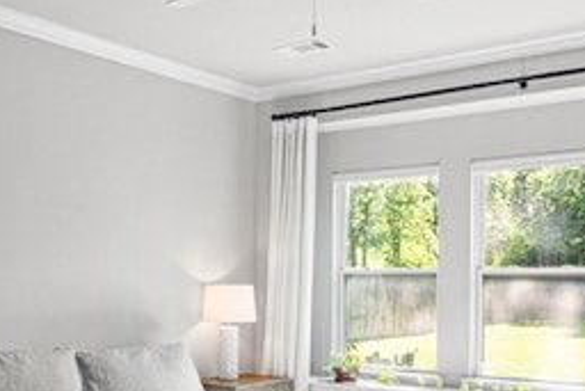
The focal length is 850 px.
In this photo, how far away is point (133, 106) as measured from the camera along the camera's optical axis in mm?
5339

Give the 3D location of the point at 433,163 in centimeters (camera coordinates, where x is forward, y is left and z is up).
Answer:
(569, -93, 20)

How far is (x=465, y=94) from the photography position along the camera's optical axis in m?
5.34

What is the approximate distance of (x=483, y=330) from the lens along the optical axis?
5.45 metres

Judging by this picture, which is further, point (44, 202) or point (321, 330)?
point (321, 330)

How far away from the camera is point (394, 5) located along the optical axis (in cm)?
440

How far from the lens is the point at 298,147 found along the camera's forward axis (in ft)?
19.5

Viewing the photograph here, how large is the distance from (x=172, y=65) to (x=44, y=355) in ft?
7.08

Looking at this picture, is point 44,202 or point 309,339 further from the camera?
point 309,339

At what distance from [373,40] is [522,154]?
118 centimetres

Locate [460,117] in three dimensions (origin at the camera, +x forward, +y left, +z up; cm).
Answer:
(558, -109, 49)

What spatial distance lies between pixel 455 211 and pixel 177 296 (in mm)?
1904

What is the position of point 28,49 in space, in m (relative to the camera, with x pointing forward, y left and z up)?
(4.75, 1.43, 0.78)

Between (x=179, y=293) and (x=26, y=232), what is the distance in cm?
121

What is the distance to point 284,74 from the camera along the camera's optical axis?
5854 mm

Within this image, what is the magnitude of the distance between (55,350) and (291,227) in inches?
80.9

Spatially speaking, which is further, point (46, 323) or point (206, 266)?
point (206, 266)

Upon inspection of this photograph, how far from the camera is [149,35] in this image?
4962 mm

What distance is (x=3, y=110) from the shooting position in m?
4.61

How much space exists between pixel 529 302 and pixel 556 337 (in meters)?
0.28

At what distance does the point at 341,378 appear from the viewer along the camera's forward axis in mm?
5754
